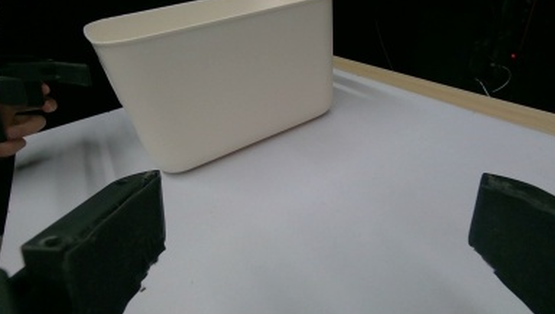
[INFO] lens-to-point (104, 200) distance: 73mm
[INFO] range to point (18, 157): 443mm
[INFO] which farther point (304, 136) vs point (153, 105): Point (304, 136)
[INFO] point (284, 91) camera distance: 357mm
